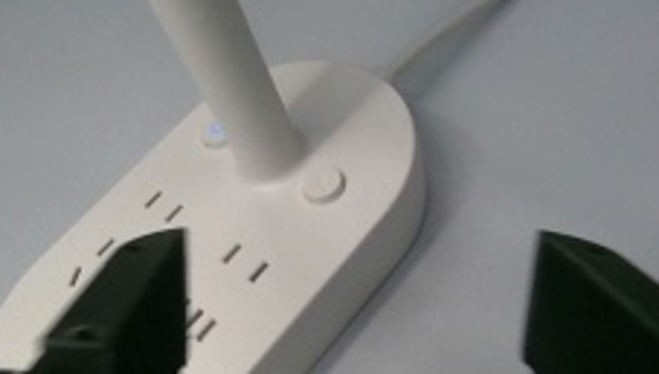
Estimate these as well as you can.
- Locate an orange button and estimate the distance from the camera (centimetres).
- I don't see any orange button in this image.
- Determine whether point (137,62) or point (643,181) is closer to the camera.
- Point (643,181).
- distance camera point (358,36)
- Around 29.8cm.
- Find a round button and give the pixel.
- (320,184)
- At which pixel can you see the pole, and how far away, in centimetres?
- (190,10), 16.5cm
